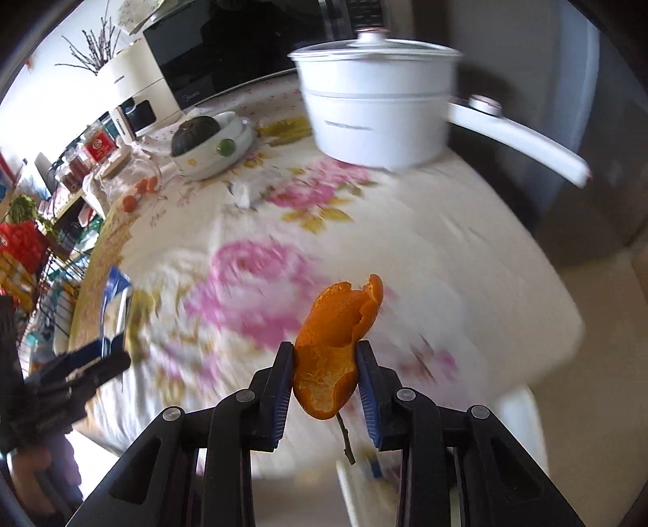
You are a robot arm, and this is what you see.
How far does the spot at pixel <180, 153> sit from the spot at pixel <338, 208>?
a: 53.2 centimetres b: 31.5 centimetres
b
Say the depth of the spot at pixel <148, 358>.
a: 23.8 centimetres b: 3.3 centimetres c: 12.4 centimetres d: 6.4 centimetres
a
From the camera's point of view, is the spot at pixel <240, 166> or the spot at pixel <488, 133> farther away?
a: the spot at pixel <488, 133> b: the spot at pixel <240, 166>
b
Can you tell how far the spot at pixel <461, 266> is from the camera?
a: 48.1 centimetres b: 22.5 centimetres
b
